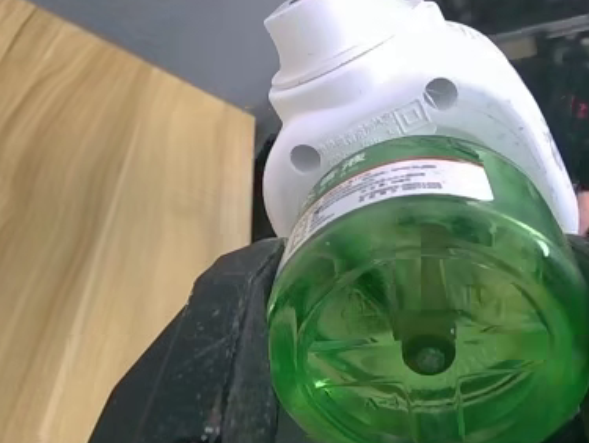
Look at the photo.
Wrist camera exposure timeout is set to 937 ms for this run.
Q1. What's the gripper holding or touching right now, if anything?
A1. a green translucent bottle

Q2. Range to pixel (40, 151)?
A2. Approximately 42.7 centimetres.

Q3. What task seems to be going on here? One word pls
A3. grasping

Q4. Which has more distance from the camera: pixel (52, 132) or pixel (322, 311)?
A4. That's pixel (52, 132).

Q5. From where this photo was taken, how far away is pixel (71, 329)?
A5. That's 34.1 centimetres.

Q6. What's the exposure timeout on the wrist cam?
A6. 937 ms

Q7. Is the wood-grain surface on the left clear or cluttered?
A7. The part in view is clear, with nothing on it.

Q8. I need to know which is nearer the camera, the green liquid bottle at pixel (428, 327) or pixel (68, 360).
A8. the green liquid bottle at pixel (428, 327)

